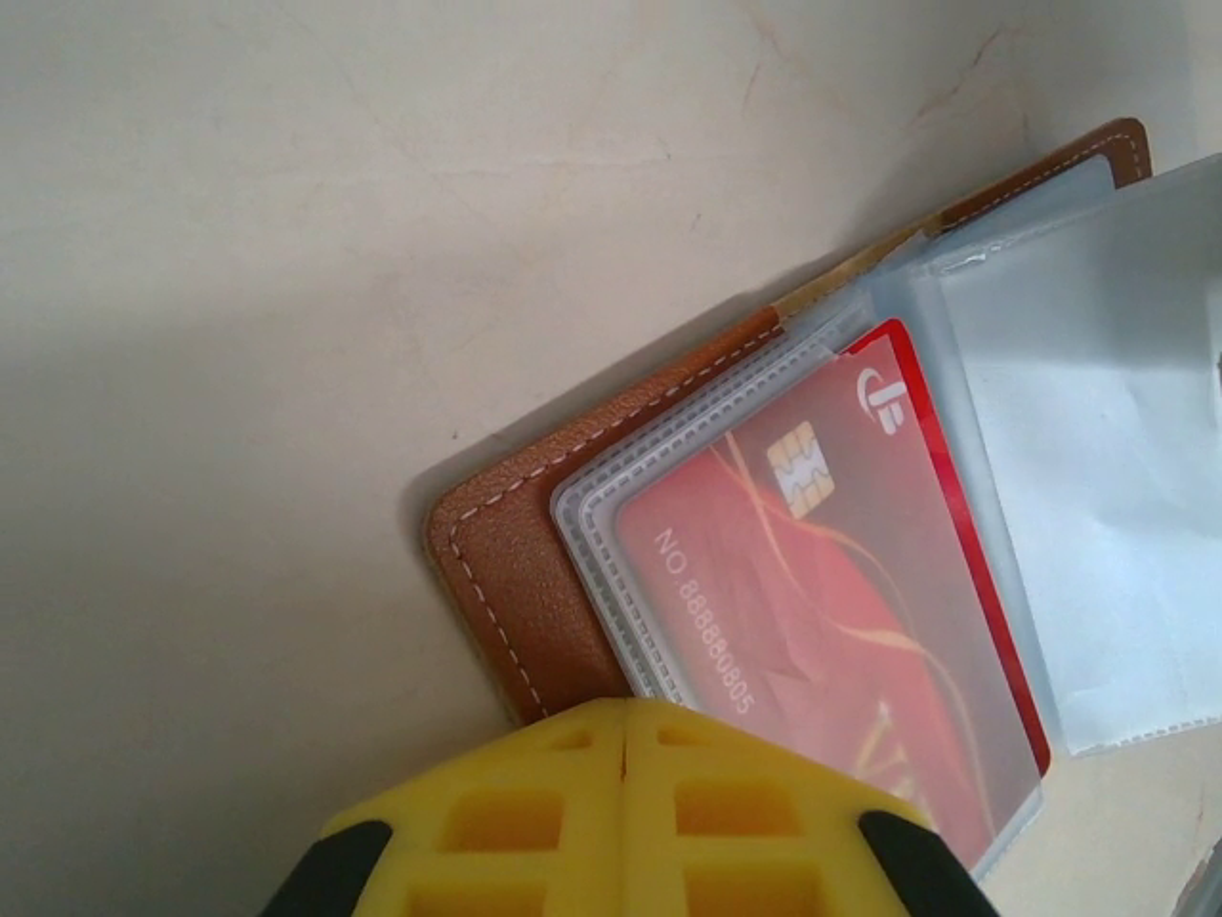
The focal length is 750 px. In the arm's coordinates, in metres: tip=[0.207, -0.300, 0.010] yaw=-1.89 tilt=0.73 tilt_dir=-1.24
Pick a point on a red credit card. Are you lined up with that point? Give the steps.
Red credit card: pixel (820, 595)
Where the gripper would land if lowered straight down: (620, 734)
Offset right in the picture ~ 0.023 m
Offset up in the picture ~ 0.016 m
Picture right, in the arm's axes = (cos(yaw), sin(yaw)) = (cos(-1.89), sin(-1.89)) = (-0.314, -0.949)
Picture up, in the arm's axes = (-sin(yaw), cos(yaw)) = (0.949, -0.314)
Move = offset right * picture right + offset up * picture up = 0.023 * (-0.314, -0.949) + 0.016 * (0.949, -0.314) = (0.008, -0.027) m
Target = tip + move = (0.207, -0.300) + (0.008, -0.027) = (0.215, -0.327) m
Distance to move = sqrt(0.008**2 + (-0.027)**2) = 0.028 m
Lined up (within 0.02 m)? 0.028 >= 0.02, so no
